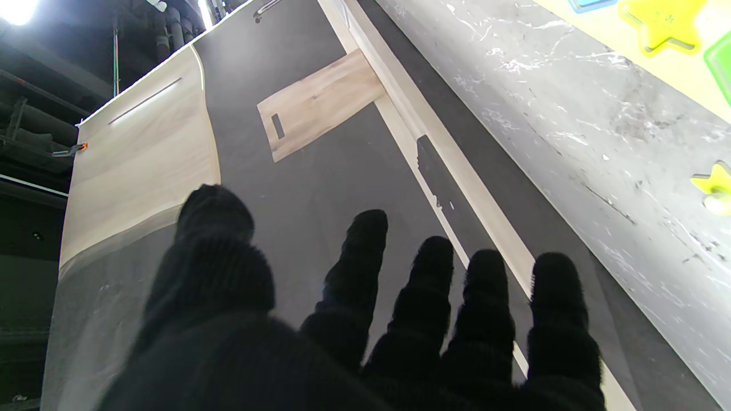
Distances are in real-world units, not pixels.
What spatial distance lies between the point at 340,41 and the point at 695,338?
0.823 m

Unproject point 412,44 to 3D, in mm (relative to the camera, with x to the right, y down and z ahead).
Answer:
(83, -295, 587)

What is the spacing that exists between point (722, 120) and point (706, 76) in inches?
1.02

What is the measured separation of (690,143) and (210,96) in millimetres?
964

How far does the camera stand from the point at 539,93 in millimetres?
301

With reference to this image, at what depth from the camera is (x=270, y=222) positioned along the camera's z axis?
2.162ft

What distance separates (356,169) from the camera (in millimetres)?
639

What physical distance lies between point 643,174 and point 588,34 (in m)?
0.112

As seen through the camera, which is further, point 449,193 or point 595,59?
point 449,193

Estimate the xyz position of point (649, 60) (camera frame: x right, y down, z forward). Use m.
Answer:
(0.165, -0.082, 0.180)

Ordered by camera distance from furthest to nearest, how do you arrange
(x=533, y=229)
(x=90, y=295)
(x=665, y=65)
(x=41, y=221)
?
(x=41, y=221) > (x=90, y=295) > (x=533, y=229) > (x=665, y=65)

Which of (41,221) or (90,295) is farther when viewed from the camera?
(41,221)

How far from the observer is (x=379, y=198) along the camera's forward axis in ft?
1.967

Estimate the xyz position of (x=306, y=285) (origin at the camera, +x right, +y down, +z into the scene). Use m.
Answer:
(-0.115, 0.156, 0.581)

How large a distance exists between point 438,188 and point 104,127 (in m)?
1.058

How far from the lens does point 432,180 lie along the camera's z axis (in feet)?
1.878

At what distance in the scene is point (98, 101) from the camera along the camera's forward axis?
2385 millimetres

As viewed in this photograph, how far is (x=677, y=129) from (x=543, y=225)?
0.306 m

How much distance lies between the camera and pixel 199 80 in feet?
2.967

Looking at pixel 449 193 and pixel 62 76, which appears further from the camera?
pixel 62 76

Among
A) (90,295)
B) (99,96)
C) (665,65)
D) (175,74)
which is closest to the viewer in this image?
(665,65)

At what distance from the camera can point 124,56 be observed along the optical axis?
2.544 metres

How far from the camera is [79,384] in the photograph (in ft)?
2.131
